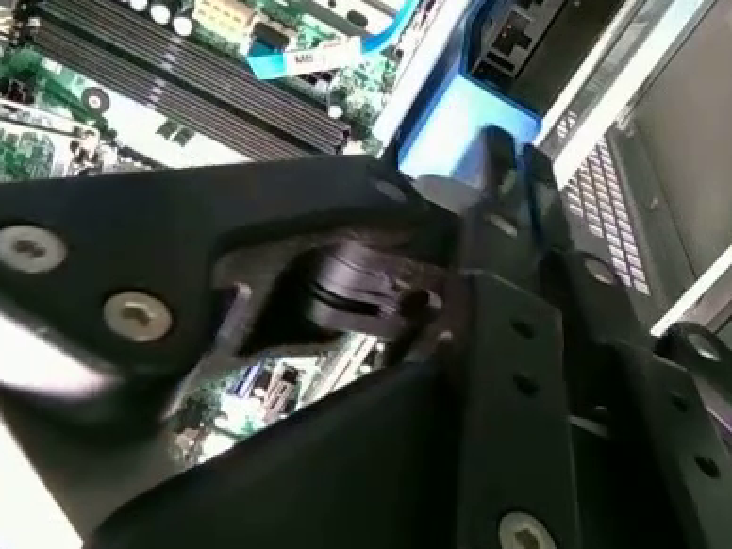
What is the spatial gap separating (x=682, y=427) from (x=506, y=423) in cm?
2.6

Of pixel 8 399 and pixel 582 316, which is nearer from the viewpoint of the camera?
pixel 8 399

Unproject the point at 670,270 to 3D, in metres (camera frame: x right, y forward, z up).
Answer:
(0.088, 0.206, 0.001)

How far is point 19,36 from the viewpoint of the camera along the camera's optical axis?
0.994 ft

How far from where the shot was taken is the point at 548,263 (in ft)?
0.41

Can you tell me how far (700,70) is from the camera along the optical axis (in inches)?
10.14

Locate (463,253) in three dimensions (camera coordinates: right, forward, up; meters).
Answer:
(0.014, 0.106, 0.003)

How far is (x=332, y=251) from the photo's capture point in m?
0.11

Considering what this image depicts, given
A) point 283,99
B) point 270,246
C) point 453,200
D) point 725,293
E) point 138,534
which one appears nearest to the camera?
point 138,534

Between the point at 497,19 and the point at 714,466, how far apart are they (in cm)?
10.0

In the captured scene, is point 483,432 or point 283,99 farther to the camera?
point 283,99

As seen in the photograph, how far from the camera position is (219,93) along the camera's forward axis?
0.31 m

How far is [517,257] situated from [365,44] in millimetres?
152

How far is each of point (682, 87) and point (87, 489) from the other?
26.1 cm

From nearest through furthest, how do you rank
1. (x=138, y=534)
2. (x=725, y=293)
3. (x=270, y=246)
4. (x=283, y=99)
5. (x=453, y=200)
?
1. (x=138, y=534)
2. (x=270, y=246)
3. (x=453, y=200)
4. (x=725, y=293)
5. (x=283, y=99)

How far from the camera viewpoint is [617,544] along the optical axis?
0.08 m

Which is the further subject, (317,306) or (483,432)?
(317,306)

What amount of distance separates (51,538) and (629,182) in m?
0.23

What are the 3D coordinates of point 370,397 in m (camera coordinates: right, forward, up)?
(0.001, 0.083, -0.013)

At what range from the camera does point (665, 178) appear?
9.77 inches

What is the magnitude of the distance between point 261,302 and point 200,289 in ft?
0.08

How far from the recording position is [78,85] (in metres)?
0.32

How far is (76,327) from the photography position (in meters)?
0.07
